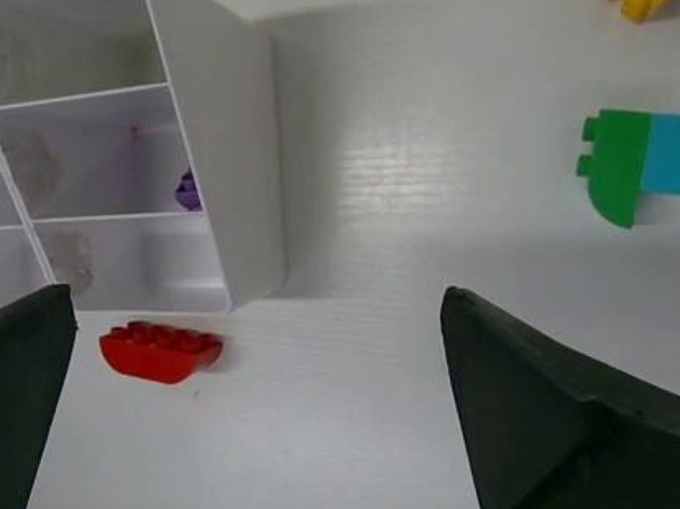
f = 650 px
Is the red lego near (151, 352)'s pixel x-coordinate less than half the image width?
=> yes
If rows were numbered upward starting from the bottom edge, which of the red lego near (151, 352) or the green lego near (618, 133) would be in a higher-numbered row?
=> the green lego
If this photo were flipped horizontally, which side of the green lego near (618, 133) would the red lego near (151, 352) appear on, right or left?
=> right
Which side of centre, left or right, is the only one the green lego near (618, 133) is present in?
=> right
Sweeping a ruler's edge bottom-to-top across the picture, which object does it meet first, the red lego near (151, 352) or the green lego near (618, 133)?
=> the red lego
